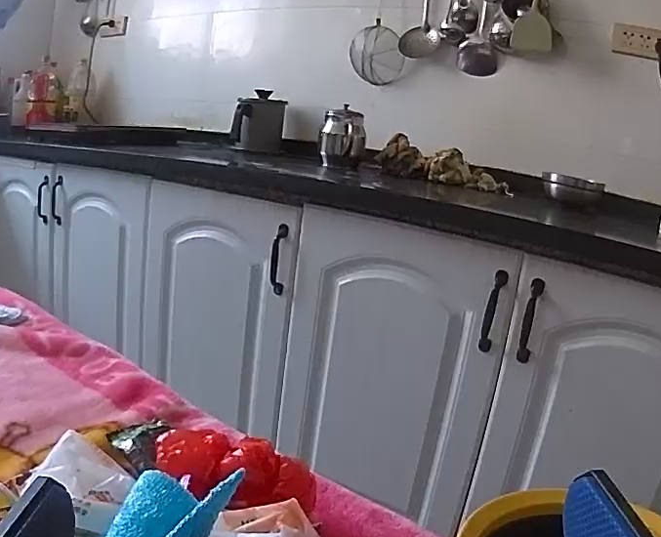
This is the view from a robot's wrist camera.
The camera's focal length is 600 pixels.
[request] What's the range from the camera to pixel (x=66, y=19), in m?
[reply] About 2.208 meters
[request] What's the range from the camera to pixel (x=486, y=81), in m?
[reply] About 1.397 meters
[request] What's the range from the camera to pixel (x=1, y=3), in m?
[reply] About 2.011 meters
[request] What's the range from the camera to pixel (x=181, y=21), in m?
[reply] About 1.893 meters
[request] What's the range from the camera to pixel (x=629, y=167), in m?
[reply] About 1.240 meters
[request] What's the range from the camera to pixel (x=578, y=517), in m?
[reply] About 0.102 meters
